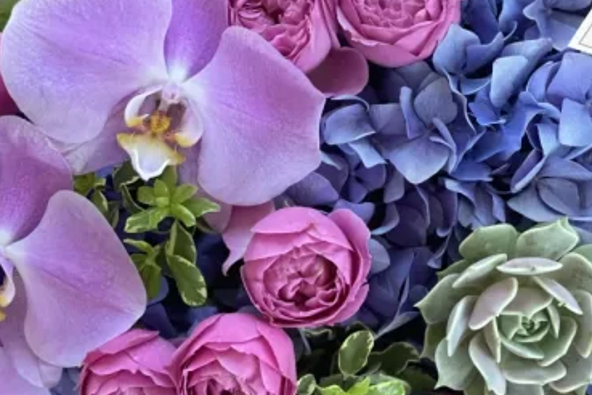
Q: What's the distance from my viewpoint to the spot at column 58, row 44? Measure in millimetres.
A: Around 445 millimetres
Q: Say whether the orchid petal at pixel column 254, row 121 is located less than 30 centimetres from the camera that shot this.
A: No
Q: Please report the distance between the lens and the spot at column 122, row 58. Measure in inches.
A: Around 17.7 inches
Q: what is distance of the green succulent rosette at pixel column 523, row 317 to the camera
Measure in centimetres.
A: Around 45.4 centimetres
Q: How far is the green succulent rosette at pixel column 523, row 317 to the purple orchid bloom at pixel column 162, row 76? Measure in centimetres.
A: Around 13.5 centimetres
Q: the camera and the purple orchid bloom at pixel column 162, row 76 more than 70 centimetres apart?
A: No
